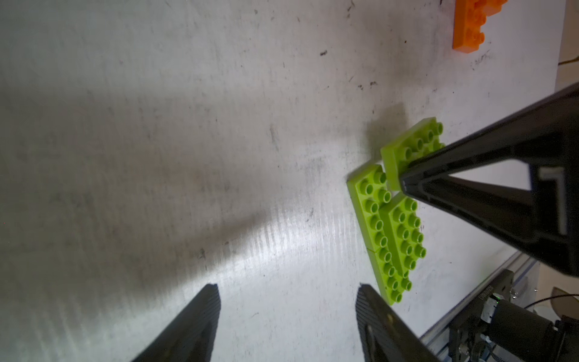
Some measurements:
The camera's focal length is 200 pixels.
Input: How far away from the fingertips is the long strip at (372, 232)?
Output: Something like 100 millimetres.
Input: Determine how far the end effector tips are from the shorter brick at (404, 238).
Output: Roughly 122 millimetres.
